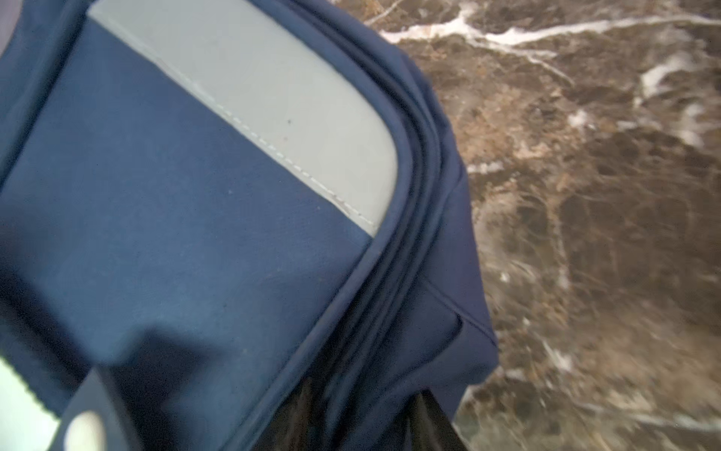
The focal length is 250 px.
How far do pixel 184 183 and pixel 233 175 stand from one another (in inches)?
0.71

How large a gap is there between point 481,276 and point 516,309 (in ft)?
0.070

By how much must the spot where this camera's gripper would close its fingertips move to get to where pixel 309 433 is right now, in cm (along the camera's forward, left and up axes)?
(-0.6, 1.6, -1.8)

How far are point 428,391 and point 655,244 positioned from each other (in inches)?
4.70

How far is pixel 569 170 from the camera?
0.122 metres

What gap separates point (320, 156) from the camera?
10.4 cm

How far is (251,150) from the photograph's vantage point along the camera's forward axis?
3.59 inches

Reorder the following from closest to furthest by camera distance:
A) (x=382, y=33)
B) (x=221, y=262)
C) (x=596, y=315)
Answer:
(x=221, y=262) → (x=596, y=315) → (x=382, y=33)

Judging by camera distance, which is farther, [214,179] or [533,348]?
[533,348]

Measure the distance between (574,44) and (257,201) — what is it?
0.173 metres

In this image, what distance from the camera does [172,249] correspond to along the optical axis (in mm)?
91

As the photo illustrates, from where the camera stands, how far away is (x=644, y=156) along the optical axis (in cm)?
11.6

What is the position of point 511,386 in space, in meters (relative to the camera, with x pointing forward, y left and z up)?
(0.113, -0.068, -0.067)

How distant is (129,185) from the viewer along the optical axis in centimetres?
9.3

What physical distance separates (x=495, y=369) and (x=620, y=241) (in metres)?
0.078

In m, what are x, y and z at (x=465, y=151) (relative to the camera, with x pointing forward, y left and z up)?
(0.133, -0.057, 0.037)

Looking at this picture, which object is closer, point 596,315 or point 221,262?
point 221,262

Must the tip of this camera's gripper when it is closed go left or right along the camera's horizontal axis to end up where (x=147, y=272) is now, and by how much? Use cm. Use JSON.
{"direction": "left", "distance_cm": 7.5}

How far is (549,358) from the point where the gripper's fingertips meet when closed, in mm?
88

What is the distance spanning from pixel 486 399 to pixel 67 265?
7.01 inches

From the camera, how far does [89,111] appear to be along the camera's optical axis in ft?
0.308

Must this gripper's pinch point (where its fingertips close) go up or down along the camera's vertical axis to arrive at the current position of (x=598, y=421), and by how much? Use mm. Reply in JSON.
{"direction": "down", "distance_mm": 25}

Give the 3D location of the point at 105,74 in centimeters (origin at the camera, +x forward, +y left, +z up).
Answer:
(9.3, 9.4, 5.3)

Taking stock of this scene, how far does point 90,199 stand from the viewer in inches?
3.69

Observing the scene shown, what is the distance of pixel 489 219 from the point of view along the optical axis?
4.94 inches

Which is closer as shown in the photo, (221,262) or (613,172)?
(221,262)

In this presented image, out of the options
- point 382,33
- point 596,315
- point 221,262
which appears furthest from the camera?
point 382,33
